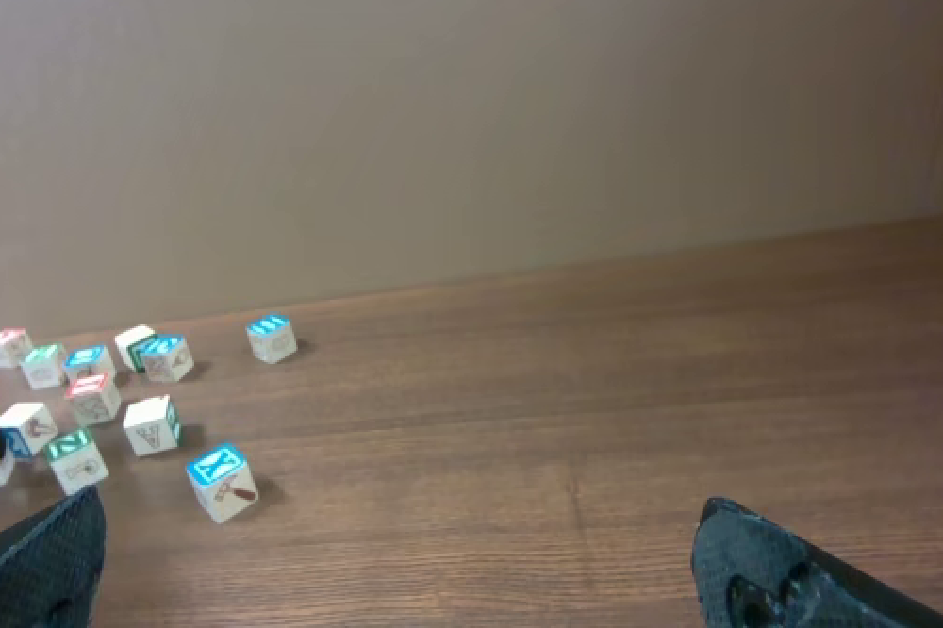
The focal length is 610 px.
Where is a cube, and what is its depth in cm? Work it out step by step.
Location: (219, 472)
Edges: (208, 455), (239, 509)
Apparent span = √((239 − 208)² + (509 − 455)²) = 62 px
Physical span ≈ 3.7 cm
Distance from the camera = focal length × physical span / apparent span = 610 × 3.7 / 62 = 36.4 cm
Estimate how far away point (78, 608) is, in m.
0.09
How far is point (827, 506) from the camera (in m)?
0.31
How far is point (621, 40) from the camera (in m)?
0.53
